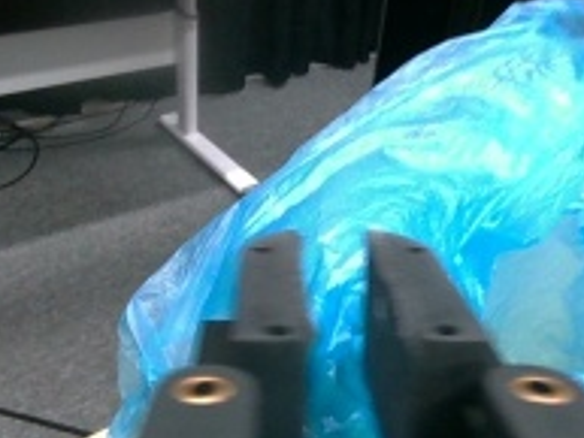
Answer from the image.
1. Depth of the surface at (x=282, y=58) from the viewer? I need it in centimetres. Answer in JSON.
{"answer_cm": 239.4}
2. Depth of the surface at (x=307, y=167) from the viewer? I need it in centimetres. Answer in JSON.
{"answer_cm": 17.9}
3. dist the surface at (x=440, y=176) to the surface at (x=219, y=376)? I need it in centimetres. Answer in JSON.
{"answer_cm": 11.3}
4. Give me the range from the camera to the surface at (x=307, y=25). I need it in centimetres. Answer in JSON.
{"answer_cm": 240.8}
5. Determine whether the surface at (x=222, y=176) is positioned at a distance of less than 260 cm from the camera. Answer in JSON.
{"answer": true}
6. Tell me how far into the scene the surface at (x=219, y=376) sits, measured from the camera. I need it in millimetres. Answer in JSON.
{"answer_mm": 71}
